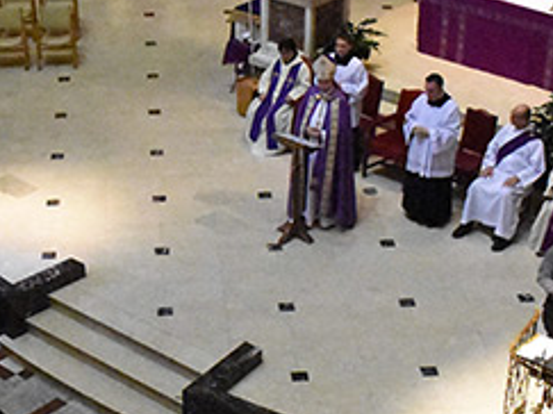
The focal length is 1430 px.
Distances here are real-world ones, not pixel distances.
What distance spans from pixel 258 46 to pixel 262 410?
5.48 meters

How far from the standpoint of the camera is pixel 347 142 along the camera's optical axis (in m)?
10.2

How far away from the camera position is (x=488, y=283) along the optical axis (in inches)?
387

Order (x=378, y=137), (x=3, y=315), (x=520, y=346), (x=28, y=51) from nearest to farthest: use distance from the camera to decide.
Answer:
1. (x=520, y=346)
2. (x=3, y=315)
3. (x=378, y=137)
4. (x=28, y=51)

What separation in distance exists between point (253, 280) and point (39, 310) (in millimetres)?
1468

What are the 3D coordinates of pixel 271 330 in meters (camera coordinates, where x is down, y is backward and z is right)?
(0.79, -9.23, -0.03)

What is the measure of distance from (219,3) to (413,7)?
6.55 feet

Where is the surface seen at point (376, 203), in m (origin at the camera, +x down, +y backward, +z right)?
(-0.03, -10.92, 0.75)

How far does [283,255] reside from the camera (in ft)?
33.2

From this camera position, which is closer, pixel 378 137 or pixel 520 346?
pixel 520 346

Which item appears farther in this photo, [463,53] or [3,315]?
[463,53]

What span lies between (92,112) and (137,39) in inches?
68.3

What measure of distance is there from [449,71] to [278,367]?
4.75 m

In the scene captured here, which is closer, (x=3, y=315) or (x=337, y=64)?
(x=3, y=315)

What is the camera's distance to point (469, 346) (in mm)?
9101

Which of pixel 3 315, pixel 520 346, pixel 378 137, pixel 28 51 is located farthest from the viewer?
pixel 28 51

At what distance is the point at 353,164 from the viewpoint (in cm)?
1102

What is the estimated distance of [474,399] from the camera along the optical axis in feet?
28.3

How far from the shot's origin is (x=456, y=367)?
889 cm

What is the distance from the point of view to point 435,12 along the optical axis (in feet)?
42.6

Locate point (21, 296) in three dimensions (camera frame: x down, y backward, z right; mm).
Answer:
(600, -9444, -1695)

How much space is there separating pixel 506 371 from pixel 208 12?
6.76m

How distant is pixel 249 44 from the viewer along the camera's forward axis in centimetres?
1263
